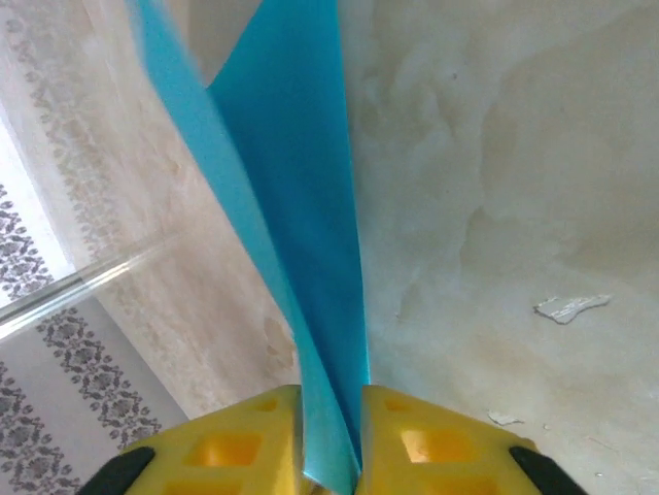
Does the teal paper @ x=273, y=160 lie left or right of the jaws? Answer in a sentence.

With the gripper as reference, the teal paper @ x=273, y=160 sits to the left.

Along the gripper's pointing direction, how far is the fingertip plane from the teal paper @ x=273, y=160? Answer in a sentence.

The axial distance from the jaws to the teal paper @ x=273, y=160 is 62mm.

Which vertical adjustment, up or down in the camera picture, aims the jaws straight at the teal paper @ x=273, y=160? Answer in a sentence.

In image space, the end effector points at the teal paper @ x=273, y=160 after moving up.

